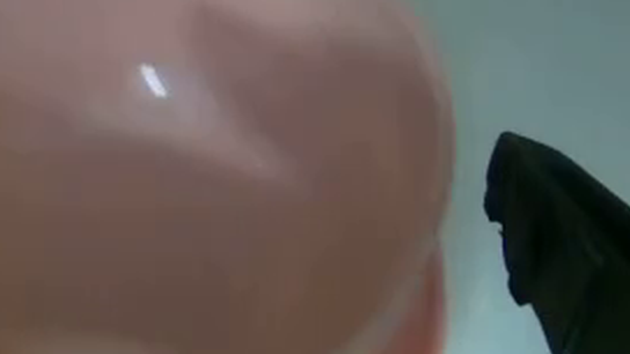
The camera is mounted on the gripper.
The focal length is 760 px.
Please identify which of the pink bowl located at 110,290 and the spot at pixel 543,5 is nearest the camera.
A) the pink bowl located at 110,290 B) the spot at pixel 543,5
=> A
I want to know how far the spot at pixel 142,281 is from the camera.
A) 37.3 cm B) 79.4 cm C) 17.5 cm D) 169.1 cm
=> C
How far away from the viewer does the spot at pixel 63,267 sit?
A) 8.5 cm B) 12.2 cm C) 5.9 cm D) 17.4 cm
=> D
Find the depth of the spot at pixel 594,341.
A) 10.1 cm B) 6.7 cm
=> A
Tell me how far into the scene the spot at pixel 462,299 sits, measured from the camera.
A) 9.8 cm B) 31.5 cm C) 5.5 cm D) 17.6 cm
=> D
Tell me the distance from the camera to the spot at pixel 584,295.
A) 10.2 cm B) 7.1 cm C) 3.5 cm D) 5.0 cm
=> A
